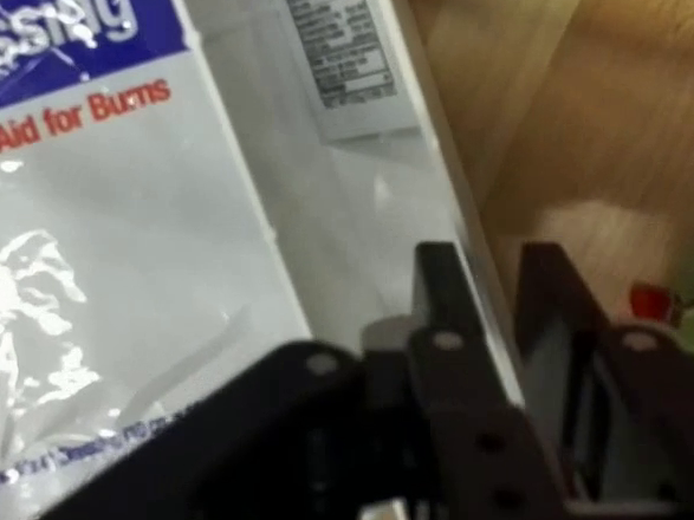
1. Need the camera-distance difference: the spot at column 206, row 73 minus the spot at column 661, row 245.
-37 millimeters
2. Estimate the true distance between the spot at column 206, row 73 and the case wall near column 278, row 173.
26 millimeters
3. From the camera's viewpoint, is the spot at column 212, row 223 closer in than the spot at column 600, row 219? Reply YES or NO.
YES
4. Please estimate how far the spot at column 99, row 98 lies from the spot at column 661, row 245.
128 millimeters
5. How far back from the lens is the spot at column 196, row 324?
176 millimeters
